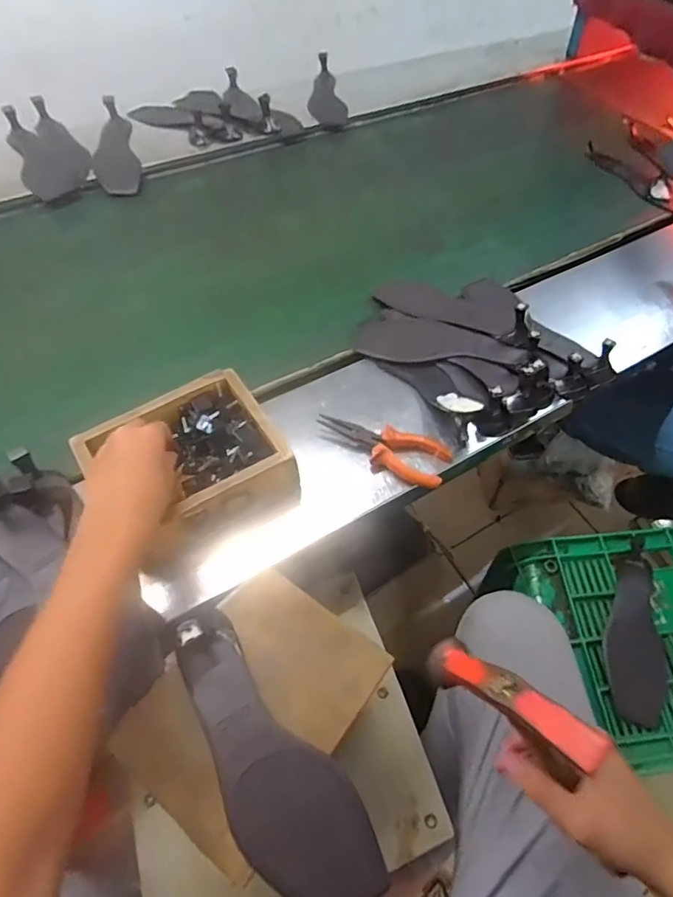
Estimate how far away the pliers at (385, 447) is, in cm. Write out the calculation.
Opposite edges: (323, 427), (437, 475)
Physical size across the line of sight ≈ 14.3 cm
Size in the image = √((437 − 323)² + (475 − 427)²) = 124 px
Focal length ≈ 530 px
Depth = focal length × physical size ÷ size in the image = 530 × 14.3 ÷ 124 = 61.1 cm
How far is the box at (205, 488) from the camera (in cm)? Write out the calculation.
Opposite edges: (82, 475), (243, 381)
Physical size across the line of sight ≈ 19.7 cm
Size in the image = √((243 − 82)² + (475 − 381)²) = 186 px
Depth = focal length × physical size ÷ size in the image = 530 × 19.7 ÷ 186 = 56.1 cm
